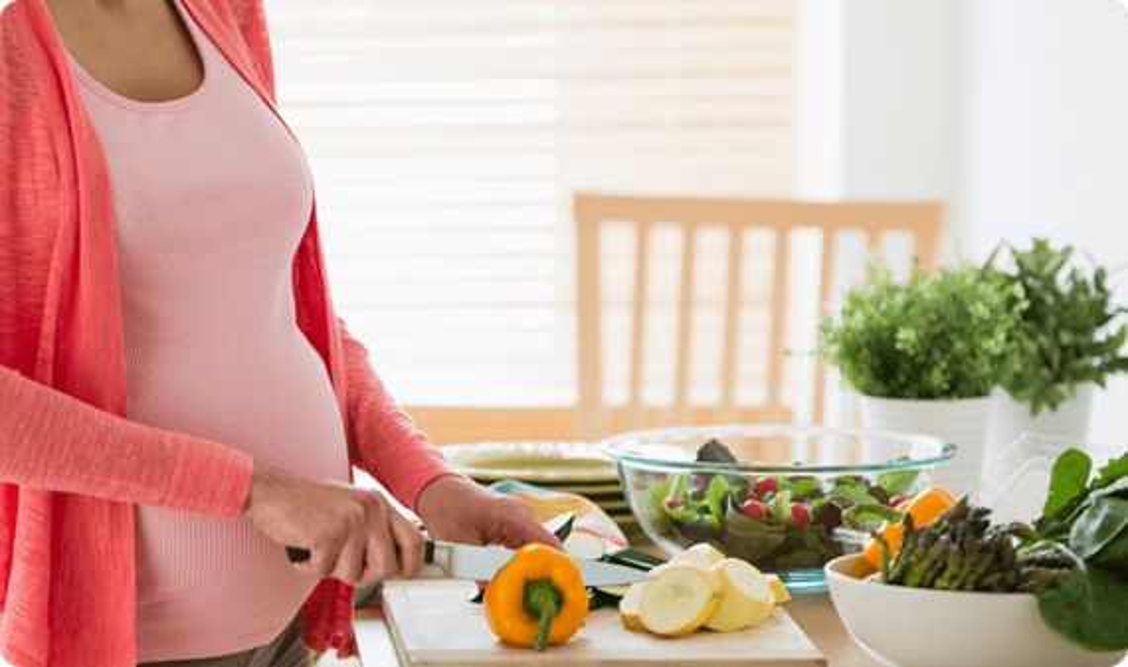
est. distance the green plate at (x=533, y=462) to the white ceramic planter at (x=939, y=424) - 39 centimetres
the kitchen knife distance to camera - 119 centimetres
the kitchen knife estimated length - 27 centimetres
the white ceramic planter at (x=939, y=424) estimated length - 13 centimetres
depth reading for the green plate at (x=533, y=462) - 159 centimetres
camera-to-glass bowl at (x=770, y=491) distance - 130 centimetres
